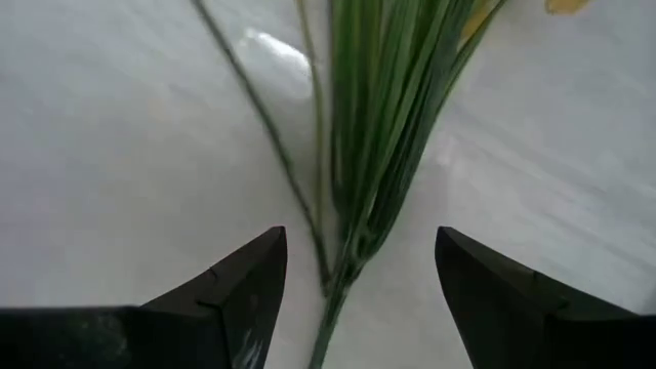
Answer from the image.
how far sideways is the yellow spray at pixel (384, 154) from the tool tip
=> Right 0.8 centimeters
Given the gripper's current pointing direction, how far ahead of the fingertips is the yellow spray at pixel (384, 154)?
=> ~2.0 centimeters
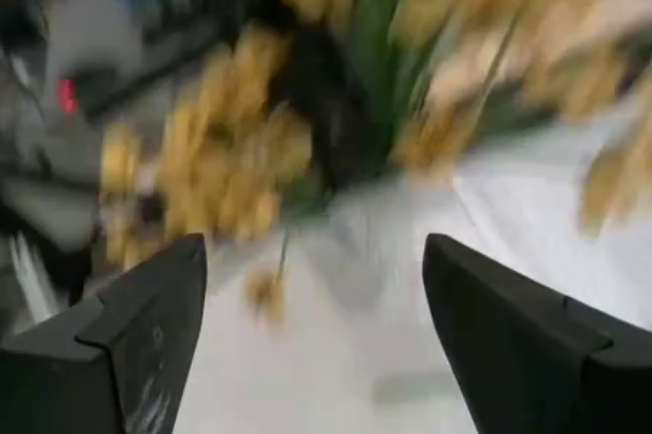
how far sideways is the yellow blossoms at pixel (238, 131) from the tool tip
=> Left 3.0 centimeters
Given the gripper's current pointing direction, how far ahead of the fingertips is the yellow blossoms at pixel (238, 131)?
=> ~15.3 centimeters
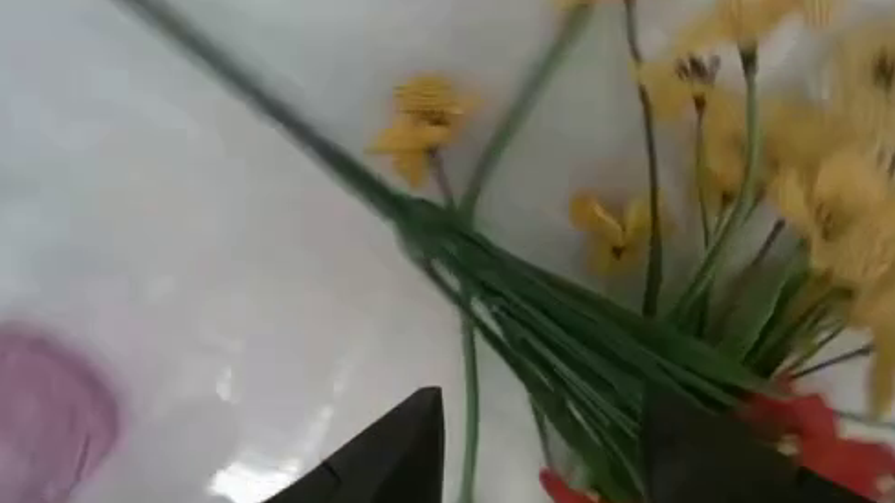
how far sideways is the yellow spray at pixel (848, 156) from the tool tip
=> Right 8.6 centimeters
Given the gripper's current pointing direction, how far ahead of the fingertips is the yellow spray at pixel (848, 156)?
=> ~6.8 centimeters
